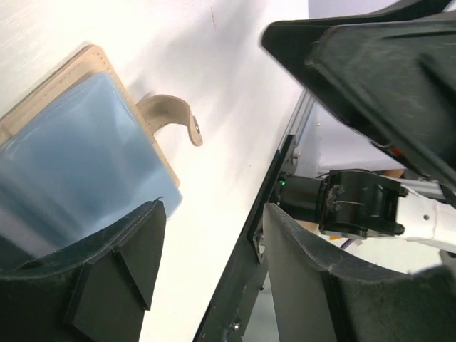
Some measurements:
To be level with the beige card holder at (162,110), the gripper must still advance 2.5 inches.
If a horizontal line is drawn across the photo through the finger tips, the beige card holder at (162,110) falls above it.
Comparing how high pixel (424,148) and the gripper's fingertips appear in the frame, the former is higher.
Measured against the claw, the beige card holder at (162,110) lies left.
